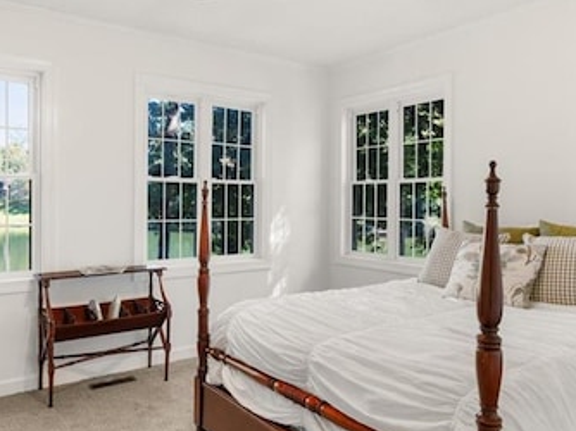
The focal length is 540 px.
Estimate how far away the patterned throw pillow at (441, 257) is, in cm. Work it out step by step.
Edges: (452, 228), (431, 285)
True size: about 38.1 cm
Size in the image = sqrt((452 - 431)^2 + (285 - 228)^2) = 61 px
Distance = focal length * true size / size in the image = 540 * 38.1 / 61 = 337.3 cm
